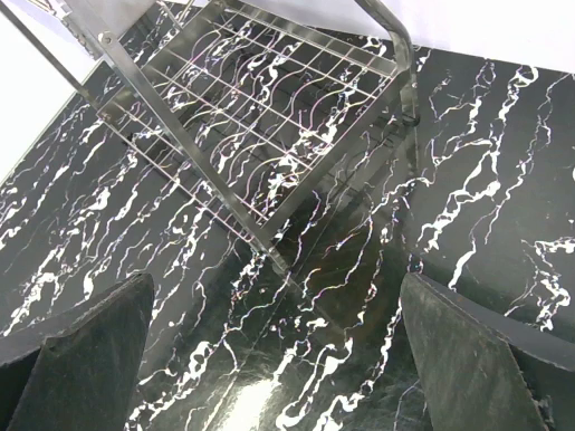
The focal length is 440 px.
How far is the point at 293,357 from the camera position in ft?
1.584

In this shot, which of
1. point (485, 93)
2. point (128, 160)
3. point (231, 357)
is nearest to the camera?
point (231, 357)

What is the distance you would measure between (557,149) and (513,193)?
0.076m

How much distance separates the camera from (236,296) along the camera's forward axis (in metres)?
0.539

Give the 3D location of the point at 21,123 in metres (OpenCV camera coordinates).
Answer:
(-0.519, -0.180, 0.843)

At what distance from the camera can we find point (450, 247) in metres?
0.488

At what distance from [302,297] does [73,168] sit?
1.571ft

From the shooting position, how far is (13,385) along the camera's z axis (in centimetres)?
7.0

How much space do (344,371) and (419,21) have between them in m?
0.463

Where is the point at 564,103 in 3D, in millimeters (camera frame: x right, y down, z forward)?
(331, -134, 525)

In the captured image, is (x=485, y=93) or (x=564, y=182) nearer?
(x=564, y=182)

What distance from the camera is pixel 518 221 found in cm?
47.8

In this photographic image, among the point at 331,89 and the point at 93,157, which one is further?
the point at 93,157

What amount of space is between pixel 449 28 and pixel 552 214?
0.913 ft

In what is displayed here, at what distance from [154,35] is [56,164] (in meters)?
0.309

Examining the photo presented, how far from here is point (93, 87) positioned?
2.707ft

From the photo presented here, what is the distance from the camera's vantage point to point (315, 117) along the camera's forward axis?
629mm

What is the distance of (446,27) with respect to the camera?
22.86 inches

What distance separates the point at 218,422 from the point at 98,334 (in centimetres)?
42.3

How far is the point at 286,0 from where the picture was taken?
696 mm

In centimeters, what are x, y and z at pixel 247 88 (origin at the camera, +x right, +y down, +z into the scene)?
(-6.4, -20.1, 69.9)

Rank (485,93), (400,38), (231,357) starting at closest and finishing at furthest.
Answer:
(400,38)
(231,357)
(485,93)
